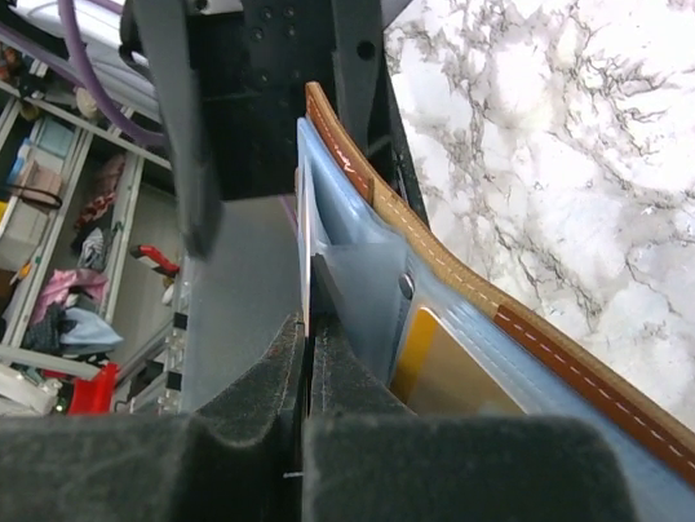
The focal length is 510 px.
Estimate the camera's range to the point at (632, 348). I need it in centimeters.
33.0cm.

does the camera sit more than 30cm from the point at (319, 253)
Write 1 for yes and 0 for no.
0

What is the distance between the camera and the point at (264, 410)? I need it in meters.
0.078m.

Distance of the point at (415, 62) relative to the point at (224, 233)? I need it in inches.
18.6in.

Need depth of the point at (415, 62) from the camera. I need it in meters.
0.646m.

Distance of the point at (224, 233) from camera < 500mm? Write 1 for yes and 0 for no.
0

